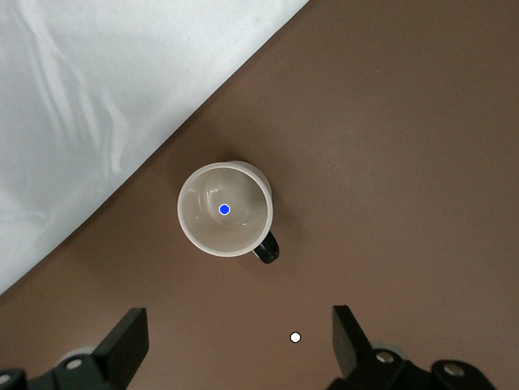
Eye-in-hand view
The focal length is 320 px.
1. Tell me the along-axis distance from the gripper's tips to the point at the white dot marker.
24.3 centimeters
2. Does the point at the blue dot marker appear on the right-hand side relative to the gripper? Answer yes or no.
No
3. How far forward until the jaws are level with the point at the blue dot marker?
23.9 centimeters
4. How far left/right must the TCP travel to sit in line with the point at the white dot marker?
Right by 5.9 centimeters
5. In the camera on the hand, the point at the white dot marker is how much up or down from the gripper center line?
Down by 16.1 centimeters
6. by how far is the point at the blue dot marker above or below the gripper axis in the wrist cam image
Up by 1.6 centimeters
